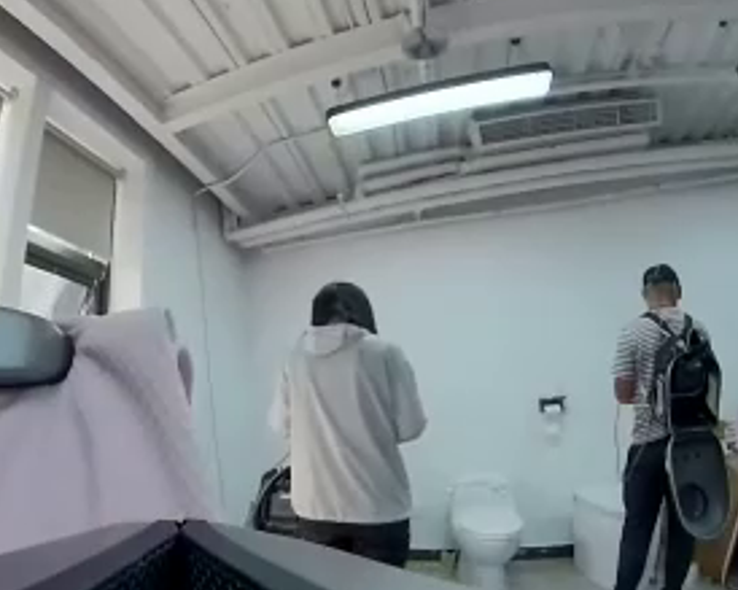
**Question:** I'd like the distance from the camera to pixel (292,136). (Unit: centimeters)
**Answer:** Around 262 cm.

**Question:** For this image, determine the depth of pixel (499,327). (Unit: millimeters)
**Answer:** Around 3071 mm.

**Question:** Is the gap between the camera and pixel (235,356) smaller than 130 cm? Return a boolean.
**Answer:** False

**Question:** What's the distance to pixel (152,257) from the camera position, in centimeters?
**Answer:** Around 203 cm.

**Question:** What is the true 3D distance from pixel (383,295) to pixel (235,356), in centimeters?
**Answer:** Around 121 cm.

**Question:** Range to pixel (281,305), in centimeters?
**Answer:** Around 330 cm.

